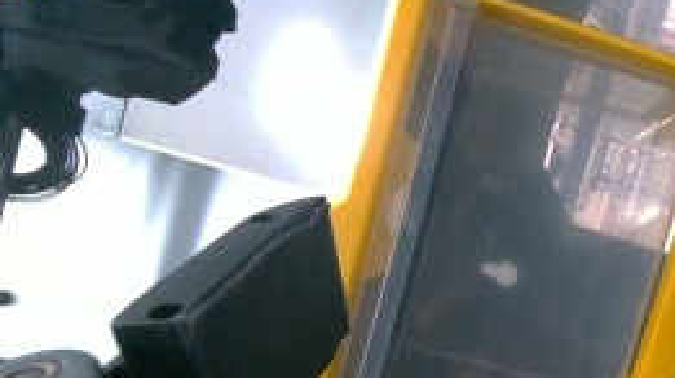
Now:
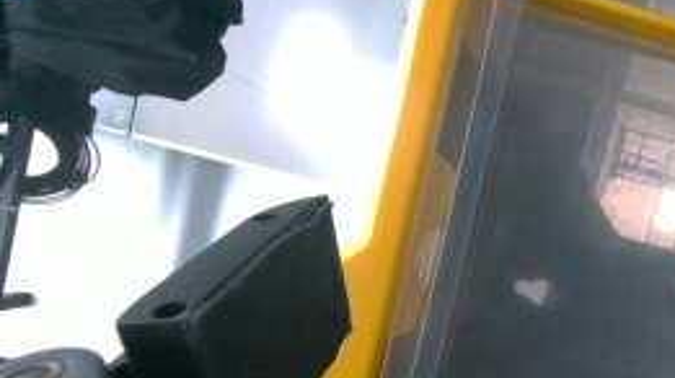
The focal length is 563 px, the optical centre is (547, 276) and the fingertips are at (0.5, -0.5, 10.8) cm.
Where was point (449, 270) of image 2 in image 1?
[411, 224]
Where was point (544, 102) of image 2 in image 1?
[491, 95]
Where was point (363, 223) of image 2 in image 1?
[342, 186]
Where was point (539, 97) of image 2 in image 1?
[487, 91]
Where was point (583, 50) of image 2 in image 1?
[522, 53]
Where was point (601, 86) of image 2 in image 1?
[538, 84]
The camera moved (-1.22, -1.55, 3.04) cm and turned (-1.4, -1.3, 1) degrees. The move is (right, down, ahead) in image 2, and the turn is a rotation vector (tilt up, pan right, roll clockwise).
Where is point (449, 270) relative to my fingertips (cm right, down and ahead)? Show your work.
Match in image 1: (411, 224)
Lens distortion: small
With the camera's turn undone = (411, 224) rotated by (1.4, 1.3, -1) degrees = (423, 213)
Parallax in y = 213 - 270 = -57 px
Pixels from centre = 213 - 276 = -63 px
Depth = (focal length · move down - pixels from centre · move ahead) / parallax = (563 · (-1.55) - (-63) · 3.04) / (-57) = (-872.65 - (-191.52)) / (-57) = -681.13 / (-57) = 11.9 cm
Right of the camera = (x - centre x) · depth / focal length = (449 - 547) · 11.9 / 563 = -2.1 cm
Down from the camera = (y - centre y) · depth / focal length = (270 - 276) · 11.9 / 563 = -0.1 cm
Offset = (right, down, depth) - fingertips = (-2.1, -0.1, 11.9) - (0.5, -0.5, 10.8) = (-2.6, 0.4, 1.1) cm
Would the fingertips close on that exact spot? maybe
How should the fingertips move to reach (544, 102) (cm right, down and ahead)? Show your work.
Match in image 1: (491, 95)
Lens distortion: small
With the camera's turn undone = (491, 95) rotated by (1.4, 1.3, -1) degrees = (500, 81)
Parallax in x = 500 - 544 = -44 px
Pixels from centre = 500 - 547 = -47 px
Depth = (focal length · move right - pixels from centre · move ahead) / parallax = (563 · (-1.22) - (-47) · 3.04) / (-44) = (-686.86 - (-142.88)) / (-44) = -543.98 / (-44) = 12.4 cm
Right of the camera = (x - centre x) · depth / focal length = (544 - 547) · 12.4 / 563 = -0.1 cm
Down from the camera = (y - centre y) · depth / focal length = (102 - 276) · 12.4 / 563 = -3.8 cm
Offset = (right, down, depth) - fingertips = (-0.1, -3.8, 12.4) - (0.5, -0.5, 10.8) = (-0.6, -3.3, 1.6) cm
Would the fingertips close on that exact spot? no
